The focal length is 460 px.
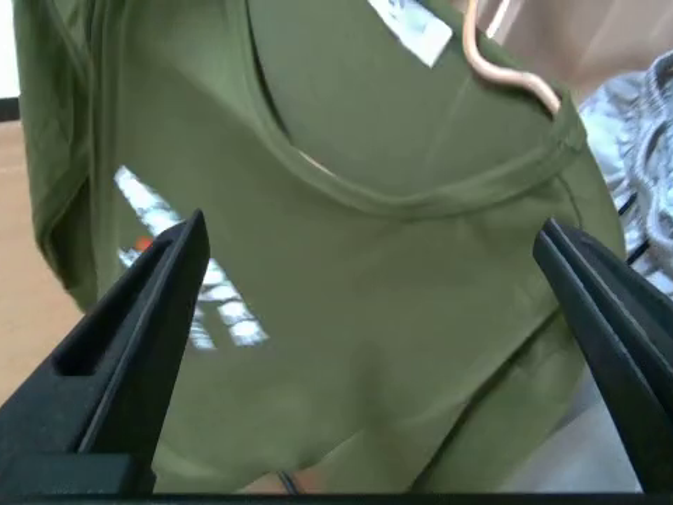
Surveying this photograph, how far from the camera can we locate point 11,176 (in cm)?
135.4

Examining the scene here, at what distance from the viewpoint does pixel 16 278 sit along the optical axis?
3.732ft

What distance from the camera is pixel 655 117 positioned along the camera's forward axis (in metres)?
0.392

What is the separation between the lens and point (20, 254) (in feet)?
3.881

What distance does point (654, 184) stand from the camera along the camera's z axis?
1.205 ft

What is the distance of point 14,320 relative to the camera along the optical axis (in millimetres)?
1064
